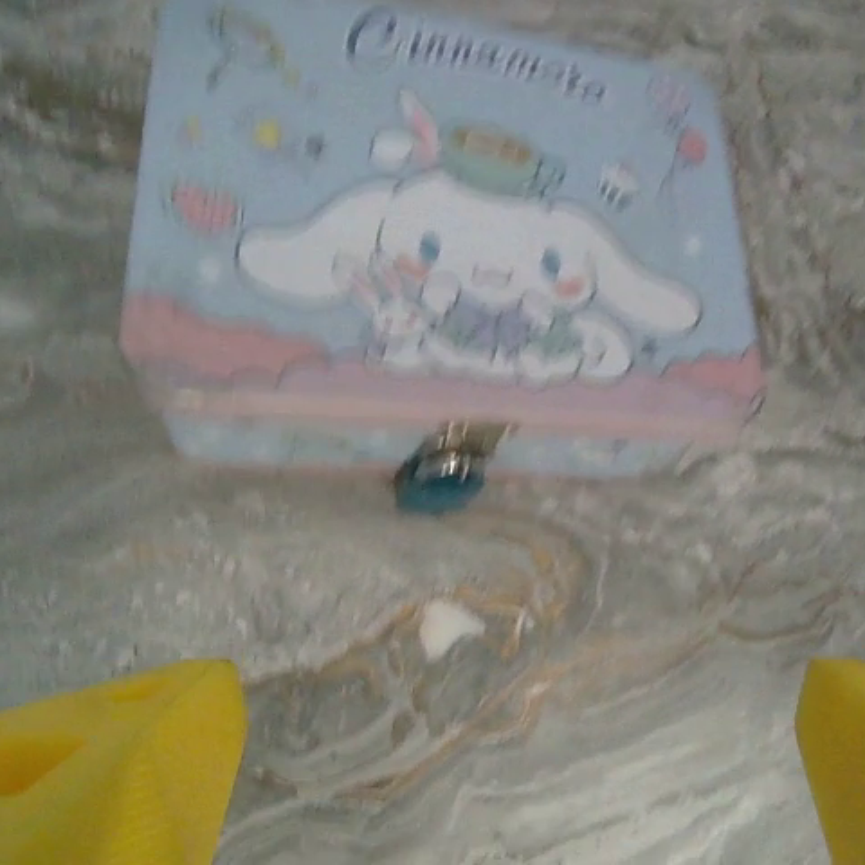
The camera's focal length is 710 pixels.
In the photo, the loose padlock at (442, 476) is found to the left of the gripper.
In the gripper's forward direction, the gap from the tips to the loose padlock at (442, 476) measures 4.7 inches.
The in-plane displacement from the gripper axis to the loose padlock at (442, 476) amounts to 0.9 inches left and 1.3 inches down.
